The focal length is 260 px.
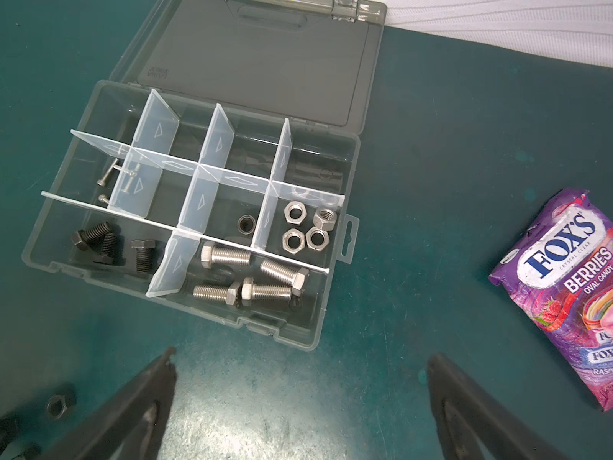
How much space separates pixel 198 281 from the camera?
0.921 ft

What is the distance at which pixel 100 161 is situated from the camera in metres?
0.303

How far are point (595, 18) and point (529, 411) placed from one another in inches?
16.02

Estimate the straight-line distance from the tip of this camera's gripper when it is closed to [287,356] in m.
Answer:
0.190

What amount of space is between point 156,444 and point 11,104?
1.566 ft

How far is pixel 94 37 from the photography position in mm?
347

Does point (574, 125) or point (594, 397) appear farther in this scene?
point (574, 125)

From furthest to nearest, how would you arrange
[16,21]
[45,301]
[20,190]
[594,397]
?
1. [16,21]
2. [20,190]
3. [45,301]
4. [594,397]

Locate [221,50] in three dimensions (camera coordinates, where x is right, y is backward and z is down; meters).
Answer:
(-0.113, -0.335, -0.224)

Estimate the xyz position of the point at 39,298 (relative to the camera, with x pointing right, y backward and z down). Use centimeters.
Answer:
(-30.0, -28.6, 7.2)

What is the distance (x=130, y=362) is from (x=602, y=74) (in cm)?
63.4

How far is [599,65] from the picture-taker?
330mm

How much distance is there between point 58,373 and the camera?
0.271 m

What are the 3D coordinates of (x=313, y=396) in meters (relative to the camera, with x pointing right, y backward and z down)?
(0.007, -0.264, 0.155)

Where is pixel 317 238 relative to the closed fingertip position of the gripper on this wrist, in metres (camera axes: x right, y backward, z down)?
(0.016, -0.189, -0.039)

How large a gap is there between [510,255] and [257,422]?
0.979 ft

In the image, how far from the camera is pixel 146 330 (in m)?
0.278

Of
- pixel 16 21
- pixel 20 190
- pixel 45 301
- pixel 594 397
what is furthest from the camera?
pixel 16 21

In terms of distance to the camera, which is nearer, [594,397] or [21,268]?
[594,397]

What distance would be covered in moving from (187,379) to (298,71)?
35.7 cm

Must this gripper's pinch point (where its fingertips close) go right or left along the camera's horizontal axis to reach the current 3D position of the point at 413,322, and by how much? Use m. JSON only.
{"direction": "right", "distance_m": 0.114}

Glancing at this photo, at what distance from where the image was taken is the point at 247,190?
0.978 feet

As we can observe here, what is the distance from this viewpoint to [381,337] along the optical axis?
0.273 metres

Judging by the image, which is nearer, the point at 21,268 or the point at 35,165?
the point at 21,268

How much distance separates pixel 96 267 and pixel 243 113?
8.84 inches

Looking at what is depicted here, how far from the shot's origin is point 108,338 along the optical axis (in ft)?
0.909

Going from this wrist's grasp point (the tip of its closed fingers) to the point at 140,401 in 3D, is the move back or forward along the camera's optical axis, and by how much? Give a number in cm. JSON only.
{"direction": "back", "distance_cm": 2.1}
